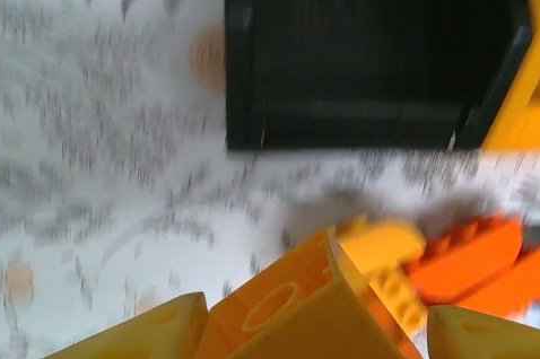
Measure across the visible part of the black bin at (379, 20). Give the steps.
Actual size ~ 11.7 cm
Edges: (226, 19), (529, 19)
Size in the image = 529 - 226 = 303 px
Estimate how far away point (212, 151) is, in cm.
21.8
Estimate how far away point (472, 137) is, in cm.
20.6
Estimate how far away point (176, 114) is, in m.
0.217
